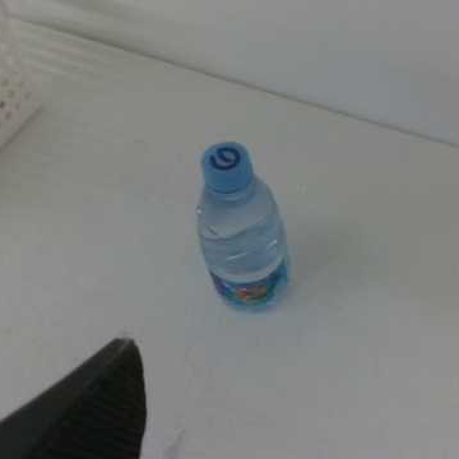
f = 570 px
- Am I right that the bottle is wider than 1 inch?
- Yep
- Find the distance between the bottle and the camera. No need to be exact.
- Approximately 15 inches.
